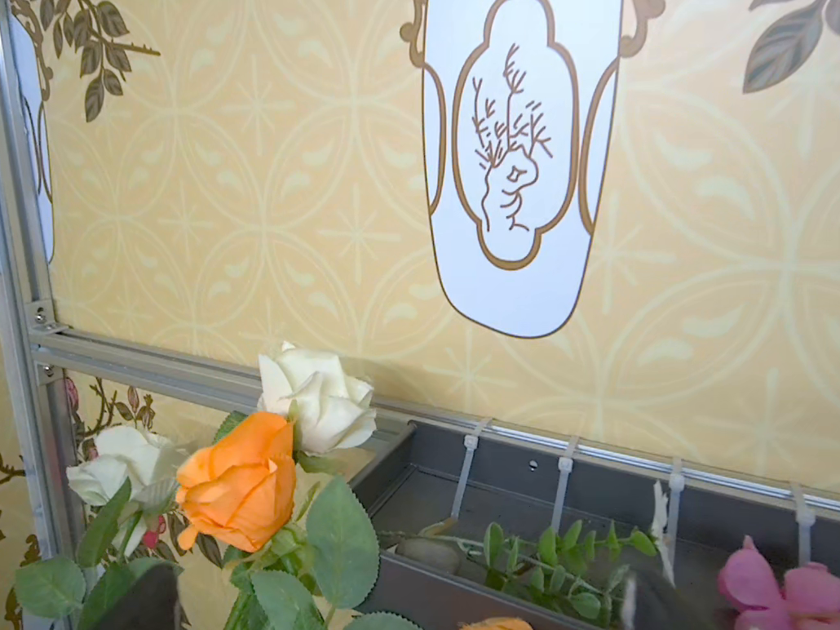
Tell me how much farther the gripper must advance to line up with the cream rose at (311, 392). Roughly 18.9 centimetres.
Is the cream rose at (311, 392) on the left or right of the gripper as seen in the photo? For the cream rose at (311, 392), it's left.
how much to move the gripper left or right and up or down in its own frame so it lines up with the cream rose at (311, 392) You'd move 4.7 centimetres to the left and 10.5 centimetres down.
